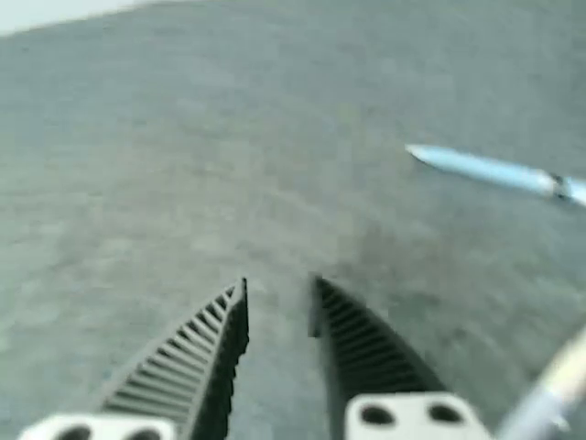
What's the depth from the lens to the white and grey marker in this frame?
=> 0.225 meters.
